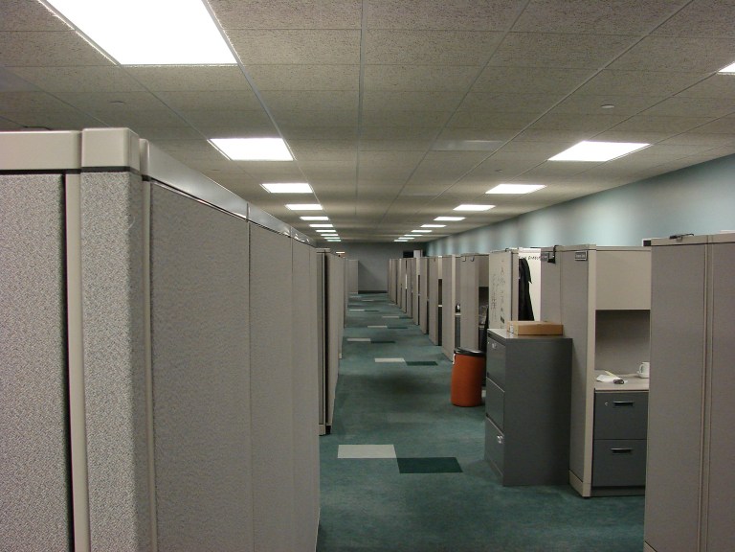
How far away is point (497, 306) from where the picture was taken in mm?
5023

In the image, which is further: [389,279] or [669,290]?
[389,279]

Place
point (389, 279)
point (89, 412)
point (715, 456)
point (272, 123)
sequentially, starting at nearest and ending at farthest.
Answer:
1. point (89, 412)
2. point (715, 456)
3. point (272, 123)
4. point (389, 279)

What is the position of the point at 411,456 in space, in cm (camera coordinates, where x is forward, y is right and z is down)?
(369, 32, 131)

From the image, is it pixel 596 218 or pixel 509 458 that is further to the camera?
pixel 596 218

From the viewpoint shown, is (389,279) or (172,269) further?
(389,279)

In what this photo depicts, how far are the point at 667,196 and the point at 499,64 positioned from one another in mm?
4467

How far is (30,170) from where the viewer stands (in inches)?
17.6

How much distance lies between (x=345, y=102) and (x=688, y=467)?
3.05 metres

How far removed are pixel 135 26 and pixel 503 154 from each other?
3855mm

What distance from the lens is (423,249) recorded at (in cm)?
2589

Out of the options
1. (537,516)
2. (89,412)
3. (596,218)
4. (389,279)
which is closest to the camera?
(89,412)

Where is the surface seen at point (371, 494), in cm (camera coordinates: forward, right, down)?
(306, 3, 132)

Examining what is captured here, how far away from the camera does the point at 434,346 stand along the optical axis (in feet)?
28.1

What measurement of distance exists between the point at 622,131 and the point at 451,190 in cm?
349

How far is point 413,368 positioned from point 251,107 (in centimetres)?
414

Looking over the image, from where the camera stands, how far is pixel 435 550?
2.46m

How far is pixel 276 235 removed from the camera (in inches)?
47.5

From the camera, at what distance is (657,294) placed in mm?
2135

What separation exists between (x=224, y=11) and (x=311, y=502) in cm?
224

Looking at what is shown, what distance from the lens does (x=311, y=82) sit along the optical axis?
3.35 meters

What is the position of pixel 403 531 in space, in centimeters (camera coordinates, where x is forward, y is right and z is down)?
(263, 19, 132)

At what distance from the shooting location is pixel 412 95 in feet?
11.7
